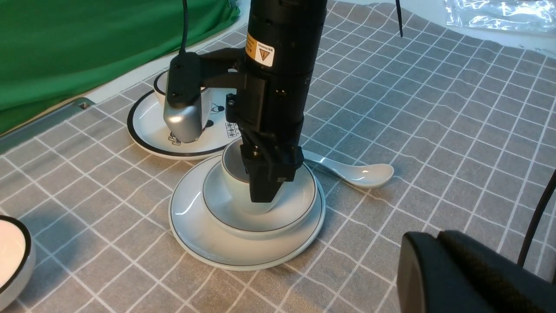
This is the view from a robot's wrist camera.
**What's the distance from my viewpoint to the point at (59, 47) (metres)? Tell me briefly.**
Roughly 0.597 m from the viewpoint.

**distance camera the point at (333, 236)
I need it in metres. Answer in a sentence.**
That's 0.451 m.

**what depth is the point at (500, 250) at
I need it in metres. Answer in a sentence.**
It's about 0.440 m away.

